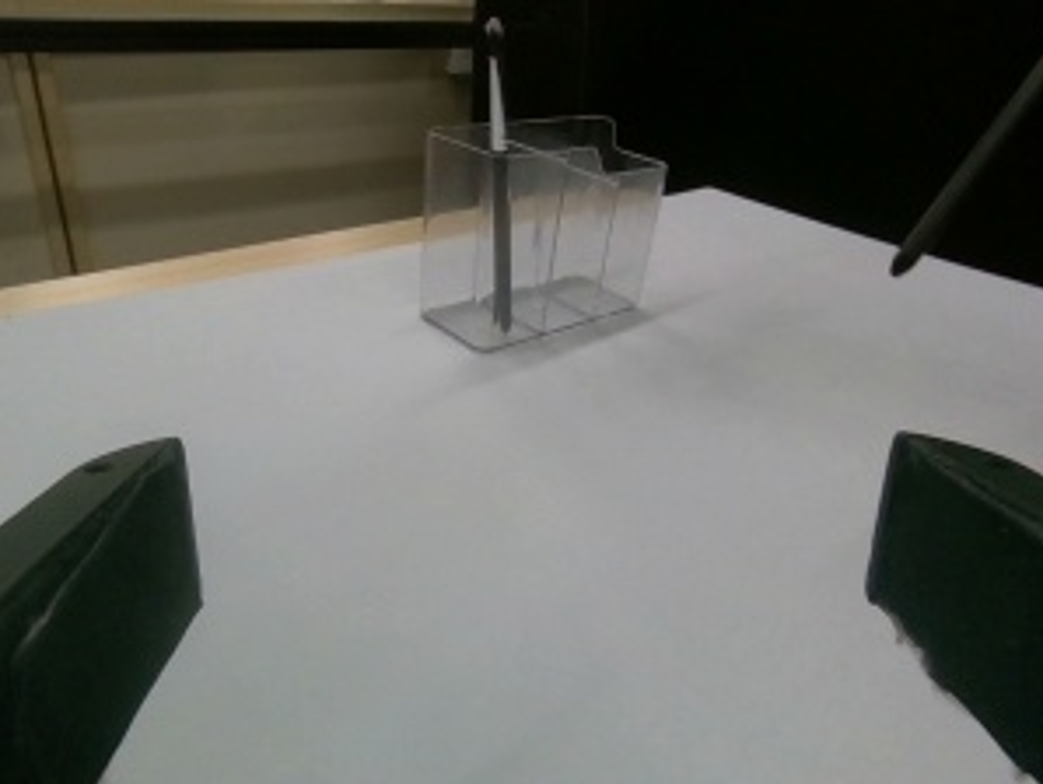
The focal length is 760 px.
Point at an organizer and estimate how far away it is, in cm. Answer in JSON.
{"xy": [537, 229], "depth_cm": 37.2}
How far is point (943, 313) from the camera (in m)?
0.487
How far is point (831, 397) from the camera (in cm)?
38.0
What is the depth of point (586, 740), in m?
0.203
